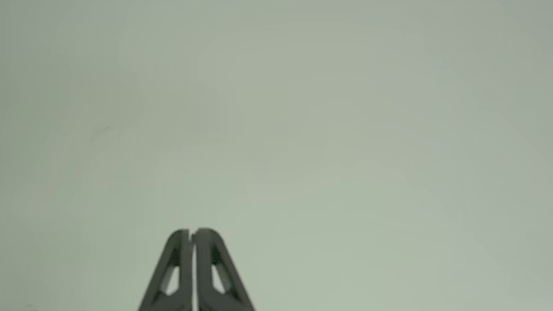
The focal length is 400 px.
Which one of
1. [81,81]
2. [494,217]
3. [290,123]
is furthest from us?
[494,217]

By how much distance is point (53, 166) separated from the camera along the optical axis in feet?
1.86

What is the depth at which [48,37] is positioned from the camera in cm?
50.6

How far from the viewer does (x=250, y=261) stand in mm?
696

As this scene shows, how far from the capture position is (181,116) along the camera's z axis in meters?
0.58

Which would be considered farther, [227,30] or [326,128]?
[326,128]

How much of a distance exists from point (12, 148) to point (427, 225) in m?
0.68

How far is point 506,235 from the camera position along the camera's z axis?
758 millimetres

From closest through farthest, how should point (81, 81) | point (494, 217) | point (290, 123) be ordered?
point (81, 81), point (290, 123), point (494, 217)

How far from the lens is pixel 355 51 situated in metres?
0.60

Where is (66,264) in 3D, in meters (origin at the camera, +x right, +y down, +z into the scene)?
(-0.363, 0.188, 0.632)

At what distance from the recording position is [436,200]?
71.1 centimetres

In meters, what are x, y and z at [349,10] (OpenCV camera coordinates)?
(0.089, -0.186, 0.579)

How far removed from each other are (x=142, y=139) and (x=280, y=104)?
8.17 inches

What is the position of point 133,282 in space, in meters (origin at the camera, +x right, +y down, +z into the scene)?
(-0.252, 0.227, 0.668)

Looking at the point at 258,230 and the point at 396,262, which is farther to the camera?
the point at 396,262

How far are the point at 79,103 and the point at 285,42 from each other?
0.30 meters

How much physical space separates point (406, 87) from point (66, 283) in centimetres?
63.7

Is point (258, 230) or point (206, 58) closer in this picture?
point (206, 58)

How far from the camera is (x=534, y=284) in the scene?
807 mm

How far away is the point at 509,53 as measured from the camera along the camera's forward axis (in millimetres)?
641

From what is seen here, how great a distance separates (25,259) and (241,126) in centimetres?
44.1

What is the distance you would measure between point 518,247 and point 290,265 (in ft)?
1.27
